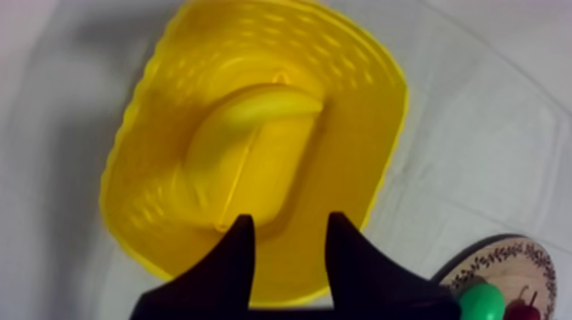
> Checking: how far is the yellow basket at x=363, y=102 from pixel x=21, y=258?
0.436 meters.
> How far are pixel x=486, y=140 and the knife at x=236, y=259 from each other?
Not visible.
